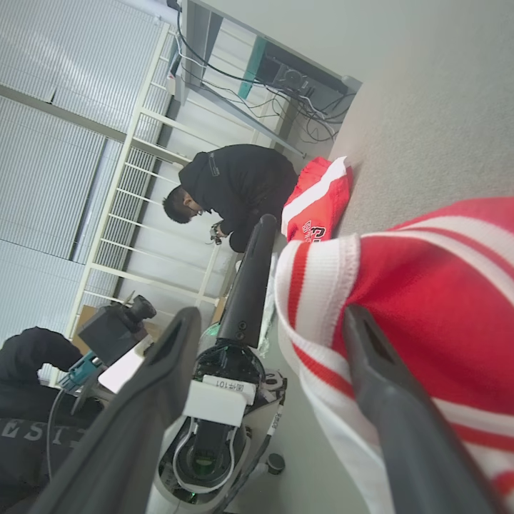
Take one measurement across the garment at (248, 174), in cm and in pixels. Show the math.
True span ≈ 51.7 cm
Endpoints: (210, 211), (275, 150)
Apparent span = sqrt((275 - 210)^2 + (211 - 150)^2) = 89 px
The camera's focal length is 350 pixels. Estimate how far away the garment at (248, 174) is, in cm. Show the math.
Distance = focal length * true span / apparent span = 350 * 51.7 / 89 = 203.3 cm
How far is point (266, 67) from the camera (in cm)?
173.0
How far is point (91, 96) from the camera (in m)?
2.446
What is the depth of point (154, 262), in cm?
283.1
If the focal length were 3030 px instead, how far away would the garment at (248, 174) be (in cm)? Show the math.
Distance = focal length * true span / apparent span = 3030 * 51.7 / 89 = 1760.1 cm
